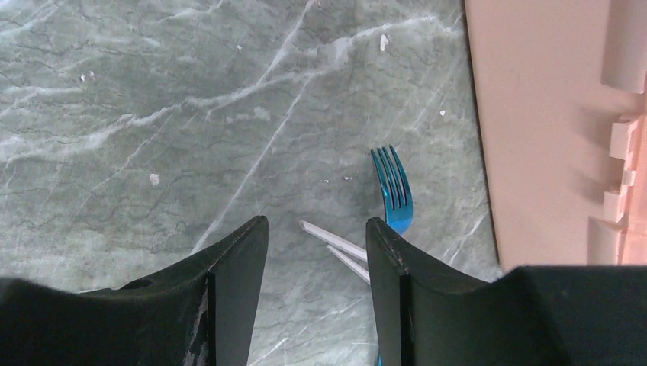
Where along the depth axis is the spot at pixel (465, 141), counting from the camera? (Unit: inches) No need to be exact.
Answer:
10
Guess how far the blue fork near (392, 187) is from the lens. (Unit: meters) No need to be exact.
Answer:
0.20
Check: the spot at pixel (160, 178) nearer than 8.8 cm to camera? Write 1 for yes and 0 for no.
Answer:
0
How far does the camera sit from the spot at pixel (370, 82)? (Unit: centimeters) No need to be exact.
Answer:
19
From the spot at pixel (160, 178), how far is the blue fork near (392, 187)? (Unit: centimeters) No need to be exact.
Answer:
13
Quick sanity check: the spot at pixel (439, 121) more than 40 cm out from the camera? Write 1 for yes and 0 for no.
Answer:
0
